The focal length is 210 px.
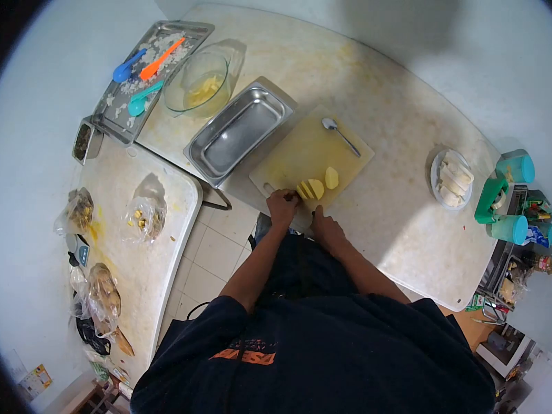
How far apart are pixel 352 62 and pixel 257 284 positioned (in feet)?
2.581

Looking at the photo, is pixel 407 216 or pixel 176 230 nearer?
pixel 407 216

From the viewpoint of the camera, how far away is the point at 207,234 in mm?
1472

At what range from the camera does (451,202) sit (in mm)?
569

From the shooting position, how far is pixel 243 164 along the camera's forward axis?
0.667m

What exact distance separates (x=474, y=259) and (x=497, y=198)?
280 millimetres

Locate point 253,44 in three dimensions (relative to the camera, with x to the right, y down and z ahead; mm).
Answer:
(-104, -629, 640)

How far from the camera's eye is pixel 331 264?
1.518ft

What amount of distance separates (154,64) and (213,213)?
1.055m

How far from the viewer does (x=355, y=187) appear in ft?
2.075

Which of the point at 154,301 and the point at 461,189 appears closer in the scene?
the point at 461,189

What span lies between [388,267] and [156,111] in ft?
3.401

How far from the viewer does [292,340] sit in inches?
11.95

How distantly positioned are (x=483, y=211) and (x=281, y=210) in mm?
847

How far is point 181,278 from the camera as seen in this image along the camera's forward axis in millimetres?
1476

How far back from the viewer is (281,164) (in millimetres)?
648

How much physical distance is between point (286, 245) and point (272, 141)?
326 mm

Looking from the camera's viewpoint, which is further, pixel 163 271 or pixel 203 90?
pixel 163 271

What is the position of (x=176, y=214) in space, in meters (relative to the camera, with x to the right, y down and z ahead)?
(-0.343, 0.022, 0.679)

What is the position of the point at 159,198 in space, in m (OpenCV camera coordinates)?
(-0.422, -0.035, 0.687)

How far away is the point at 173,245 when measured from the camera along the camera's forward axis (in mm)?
690
